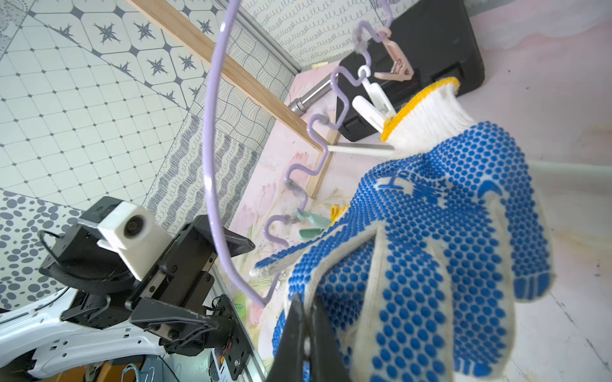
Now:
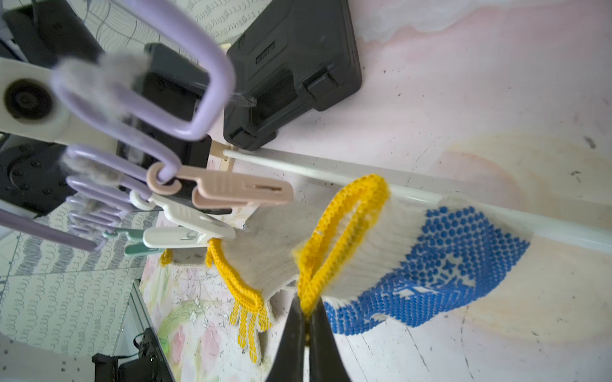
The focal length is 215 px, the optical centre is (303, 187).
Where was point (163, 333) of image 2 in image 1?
[239, 299]
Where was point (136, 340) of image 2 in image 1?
[213, 302]
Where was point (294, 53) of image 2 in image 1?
[421, 55]
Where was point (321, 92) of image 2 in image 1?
hidden
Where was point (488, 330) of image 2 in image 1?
out of view
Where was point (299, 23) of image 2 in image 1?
[426, 33]
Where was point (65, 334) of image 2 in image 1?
hidden
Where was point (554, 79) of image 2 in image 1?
out of view
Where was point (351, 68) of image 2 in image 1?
[480, 65]
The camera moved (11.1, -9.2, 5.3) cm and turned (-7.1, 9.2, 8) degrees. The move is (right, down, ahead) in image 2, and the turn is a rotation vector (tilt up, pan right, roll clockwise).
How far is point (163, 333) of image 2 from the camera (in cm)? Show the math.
In image 1: (239, 299)
Lens distortion: small, but non-square pixels can throw off triangulation
Depth by eye: about 50.5 cm
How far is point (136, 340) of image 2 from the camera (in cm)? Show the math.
In image 1: (213, 302)
Lens distortion: small, but non-square pixels can throw off triangulation
Depth by eye: about 53.6 cm
